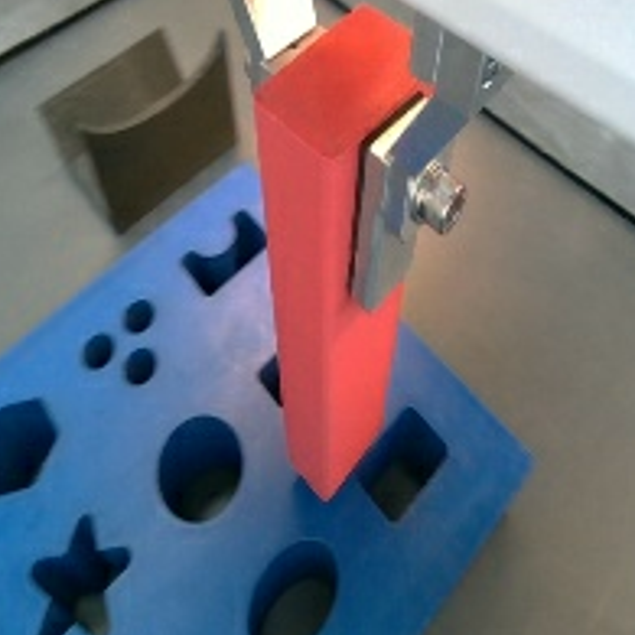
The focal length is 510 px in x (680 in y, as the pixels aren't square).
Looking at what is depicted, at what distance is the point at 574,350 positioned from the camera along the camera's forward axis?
335mm

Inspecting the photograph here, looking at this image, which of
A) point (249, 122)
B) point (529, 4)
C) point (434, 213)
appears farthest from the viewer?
point (249, 122)

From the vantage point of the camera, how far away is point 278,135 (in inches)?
5.05

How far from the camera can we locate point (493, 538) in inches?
11.02

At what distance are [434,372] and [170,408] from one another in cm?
13.9

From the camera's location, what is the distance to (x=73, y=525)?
0.232 m

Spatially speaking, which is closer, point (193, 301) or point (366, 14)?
point (366, 14)

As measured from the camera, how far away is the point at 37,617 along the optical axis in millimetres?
214

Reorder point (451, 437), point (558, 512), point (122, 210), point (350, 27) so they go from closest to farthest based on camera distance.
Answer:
point (350, 27)
point (451, 437)
point (558, 512)
point (122, 210)

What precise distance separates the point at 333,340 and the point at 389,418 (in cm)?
10.6

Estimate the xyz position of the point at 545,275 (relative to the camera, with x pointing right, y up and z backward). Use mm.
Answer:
(161, 22, -364)

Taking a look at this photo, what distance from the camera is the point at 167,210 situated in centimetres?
39.8

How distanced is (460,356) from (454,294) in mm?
39

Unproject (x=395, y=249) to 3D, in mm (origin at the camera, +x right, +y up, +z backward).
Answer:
(22, 14, -145)

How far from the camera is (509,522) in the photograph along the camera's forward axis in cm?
28.4

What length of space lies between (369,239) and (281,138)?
30 millimetres

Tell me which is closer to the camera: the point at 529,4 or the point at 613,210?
the point at 529,4

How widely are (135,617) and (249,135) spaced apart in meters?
0.309

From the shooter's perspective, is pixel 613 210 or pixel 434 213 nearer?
pixel 434 213

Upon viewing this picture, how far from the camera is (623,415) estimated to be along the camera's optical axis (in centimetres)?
31.4

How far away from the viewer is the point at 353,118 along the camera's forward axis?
122mm

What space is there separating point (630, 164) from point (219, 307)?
1.027 ft

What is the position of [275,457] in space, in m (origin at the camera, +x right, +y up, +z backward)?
(-0.021, -0.052, -0.249)
